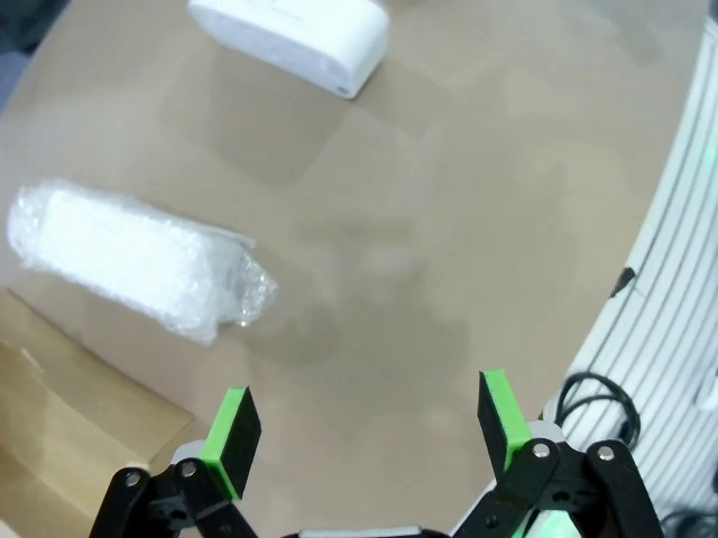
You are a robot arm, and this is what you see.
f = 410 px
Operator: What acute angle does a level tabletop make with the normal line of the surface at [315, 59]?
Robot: 1°
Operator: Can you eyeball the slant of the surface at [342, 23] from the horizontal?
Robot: 2°
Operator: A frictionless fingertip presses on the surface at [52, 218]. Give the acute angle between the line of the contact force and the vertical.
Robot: 6°
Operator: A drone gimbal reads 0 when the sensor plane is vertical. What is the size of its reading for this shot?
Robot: 89°
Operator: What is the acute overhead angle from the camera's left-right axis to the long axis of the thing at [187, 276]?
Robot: 20°
